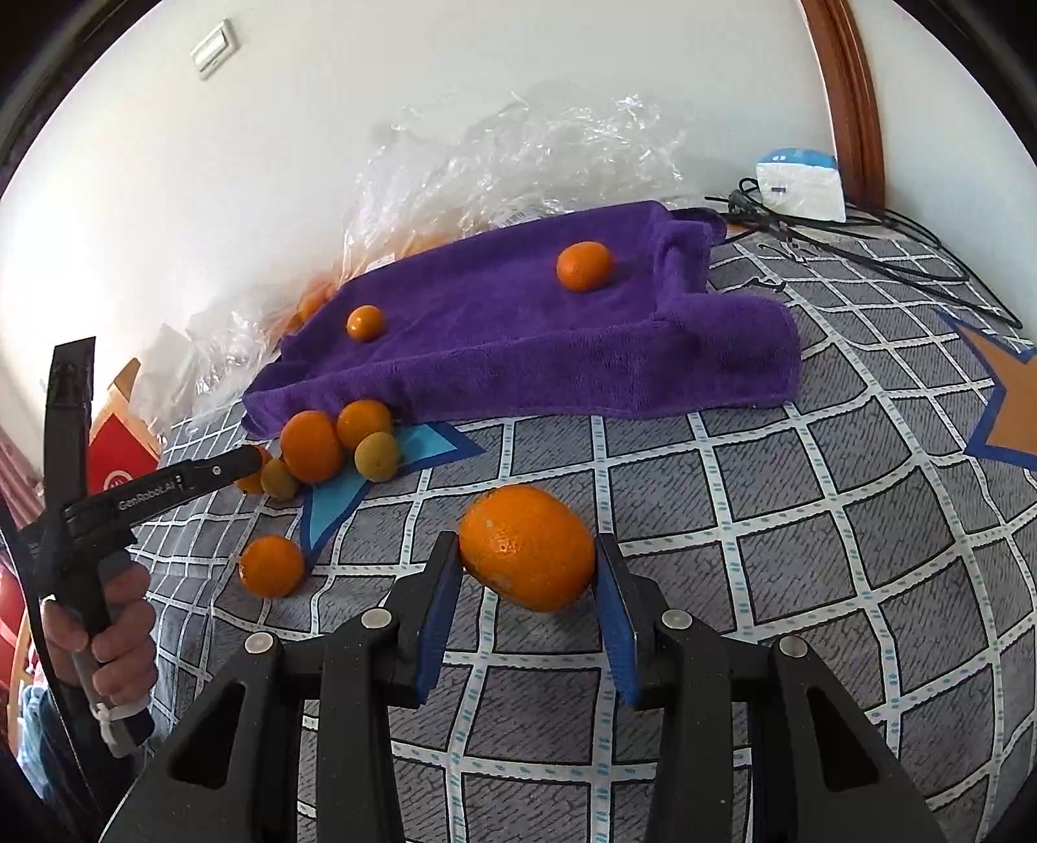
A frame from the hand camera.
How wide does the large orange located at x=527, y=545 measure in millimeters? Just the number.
38
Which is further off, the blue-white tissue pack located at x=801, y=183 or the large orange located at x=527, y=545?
blue-white tissue pack
